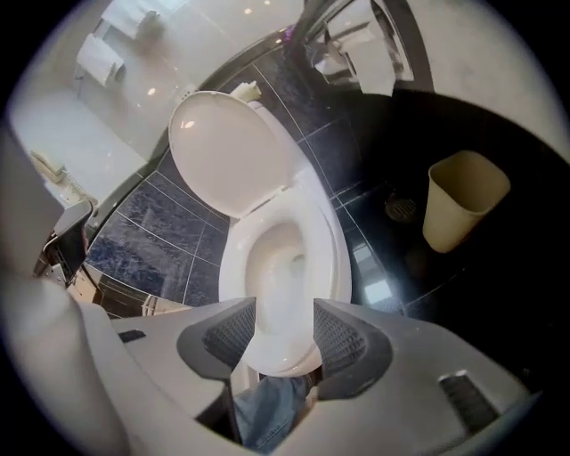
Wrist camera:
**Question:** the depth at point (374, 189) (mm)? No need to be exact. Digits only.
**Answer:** 687

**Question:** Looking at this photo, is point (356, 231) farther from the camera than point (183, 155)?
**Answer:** Yes.

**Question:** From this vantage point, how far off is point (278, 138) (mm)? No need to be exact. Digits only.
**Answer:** 348

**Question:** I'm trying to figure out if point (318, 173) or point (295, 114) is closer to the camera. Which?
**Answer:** point (295, 114)

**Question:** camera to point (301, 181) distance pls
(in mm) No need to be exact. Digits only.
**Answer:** 435

